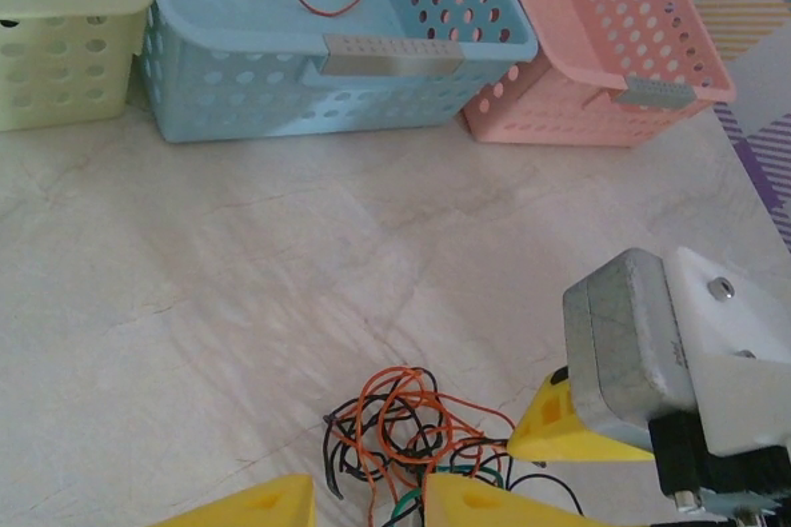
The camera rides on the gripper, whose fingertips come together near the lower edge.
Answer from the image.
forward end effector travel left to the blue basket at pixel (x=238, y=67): 18 centimeters
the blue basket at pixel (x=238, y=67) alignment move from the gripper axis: 6 centimeters left; 7 centimeters up
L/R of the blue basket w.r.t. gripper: left
